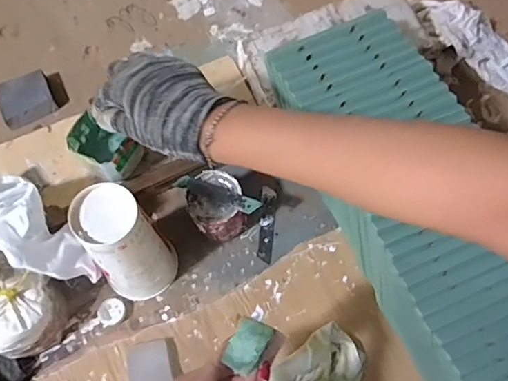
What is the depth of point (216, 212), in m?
0.555
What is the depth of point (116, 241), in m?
0.493
